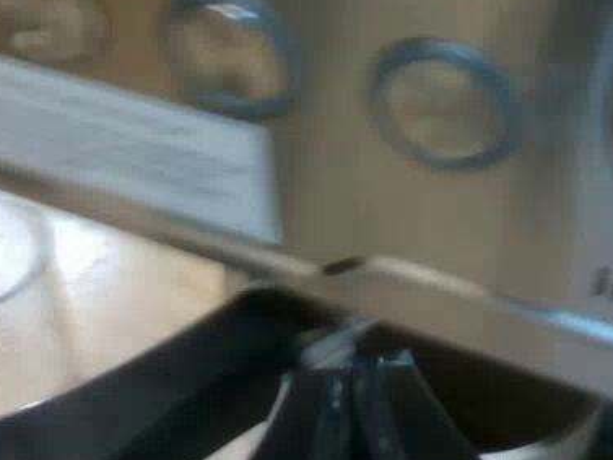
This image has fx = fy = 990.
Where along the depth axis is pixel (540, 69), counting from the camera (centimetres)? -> It's 12 centimetres away.
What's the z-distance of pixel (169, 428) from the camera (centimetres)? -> It's about 19 centimetres away.
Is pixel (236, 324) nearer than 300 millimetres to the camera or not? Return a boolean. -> True
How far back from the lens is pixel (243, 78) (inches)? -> 6 inches, roughly.
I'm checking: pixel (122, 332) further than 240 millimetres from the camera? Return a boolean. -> True
